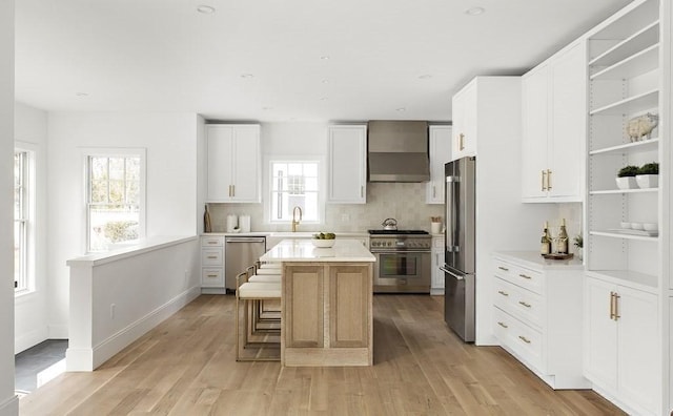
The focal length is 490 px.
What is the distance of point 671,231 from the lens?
256 cm

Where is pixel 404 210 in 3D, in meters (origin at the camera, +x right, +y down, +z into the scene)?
(1.07, 0.04, 7.79)

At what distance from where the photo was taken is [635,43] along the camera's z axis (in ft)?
10.0

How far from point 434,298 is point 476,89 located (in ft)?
11.1

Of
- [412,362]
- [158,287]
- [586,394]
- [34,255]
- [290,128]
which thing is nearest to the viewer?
[586,394]

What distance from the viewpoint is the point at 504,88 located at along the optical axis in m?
4.62

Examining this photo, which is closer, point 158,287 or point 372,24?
point 372,24

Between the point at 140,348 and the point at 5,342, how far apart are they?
1.96 metres

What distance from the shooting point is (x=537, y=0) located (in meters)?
3.13

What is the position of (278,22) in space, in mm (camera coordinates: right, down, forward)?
(-413, -1314, 3504)

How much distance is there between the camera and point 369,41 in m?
3.89

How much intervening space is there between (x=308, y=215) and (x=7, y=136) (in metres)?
5.34

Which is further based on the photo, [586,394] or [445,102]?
[445,102]

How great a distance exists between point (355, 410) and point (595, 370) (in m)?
1.62

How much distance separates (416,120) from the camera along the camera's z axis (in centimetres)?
744

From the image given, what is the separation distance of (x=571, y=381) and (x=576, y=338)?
0.31 metres

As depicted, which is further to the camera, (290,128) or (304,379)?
(290,128)

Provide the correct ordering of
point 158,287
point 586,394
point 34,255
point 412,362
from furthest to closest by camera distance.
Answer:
1. point 34,255
2. point 158,287
3. point 412,362
4. point 586,394

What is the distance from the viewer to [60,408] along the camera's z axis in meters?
3.19

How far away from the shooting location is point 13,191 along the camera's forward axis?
2723mm

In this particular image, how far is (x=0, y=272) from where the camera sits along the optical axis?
8.53 feet

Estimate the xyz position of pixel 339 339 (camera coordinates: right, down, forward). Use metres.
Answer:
(0.02, 1.07, 4.00)

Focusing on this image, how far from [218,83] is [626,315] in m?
4.25
